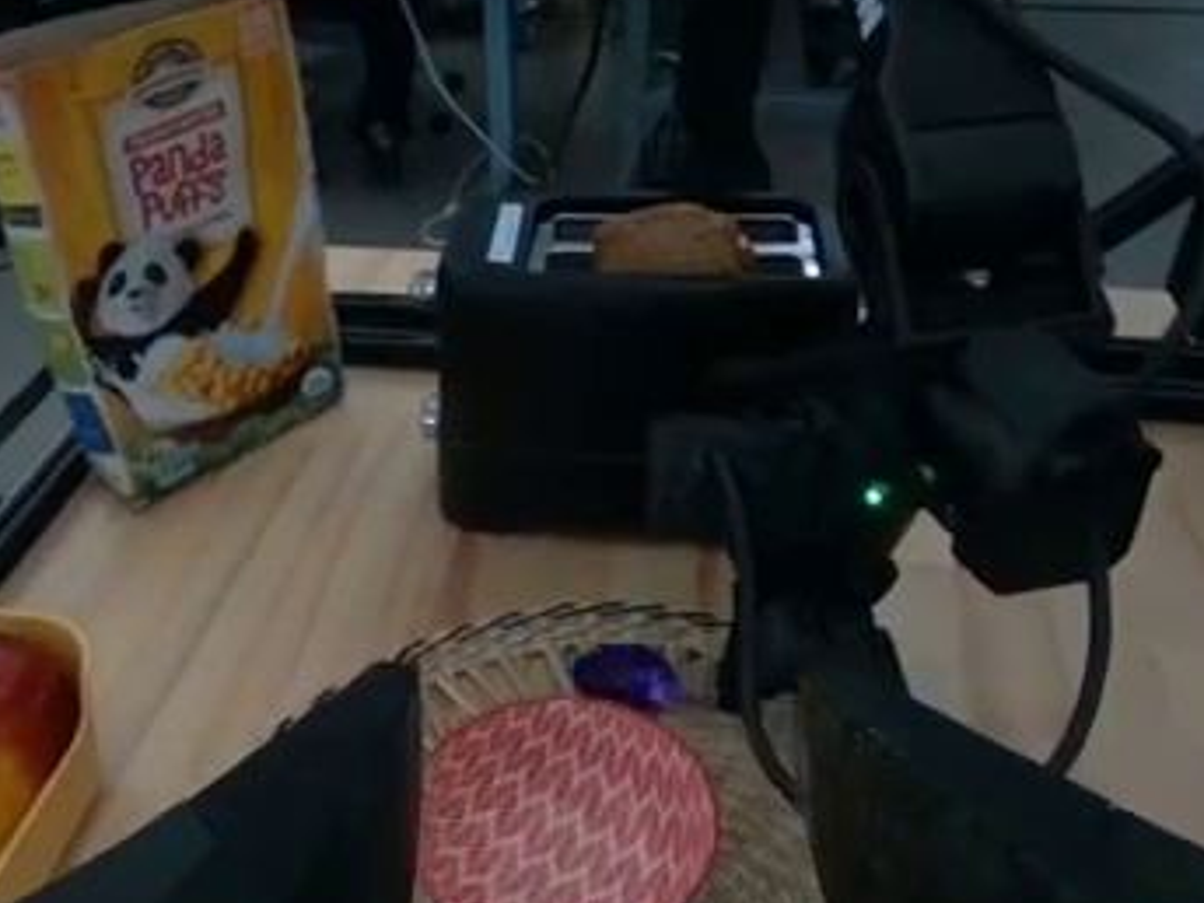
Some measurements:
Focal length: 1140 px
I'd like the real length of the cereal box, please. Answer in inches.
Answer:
10.4
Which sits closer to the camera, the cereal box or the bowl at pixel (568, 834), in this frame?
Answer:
bowl
